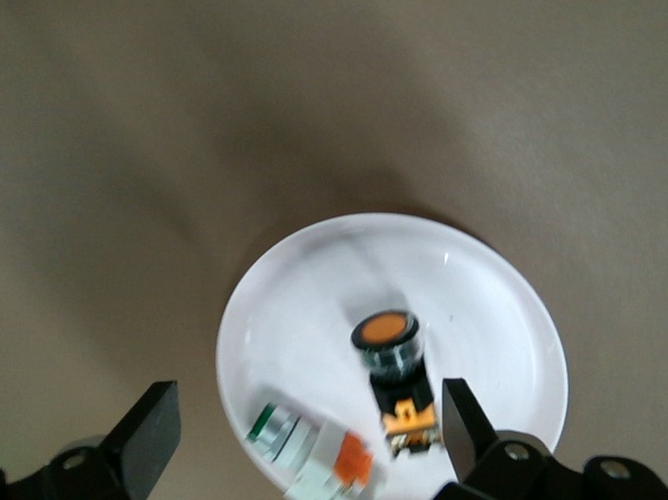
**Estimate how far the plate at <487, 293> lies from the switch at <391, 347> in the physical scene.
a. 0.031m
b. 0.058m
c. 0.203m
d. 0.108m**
b

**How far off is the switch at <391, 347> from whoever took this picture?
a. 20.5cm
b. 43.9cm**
a

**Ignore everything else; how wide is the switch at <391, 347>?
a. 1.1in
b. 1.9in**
a

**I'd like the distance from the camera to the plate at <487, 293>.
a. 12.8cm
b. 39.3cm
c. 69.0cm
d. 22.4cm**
d

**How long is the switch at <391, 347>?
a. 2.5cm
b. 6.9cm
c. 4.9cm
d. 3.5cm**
b

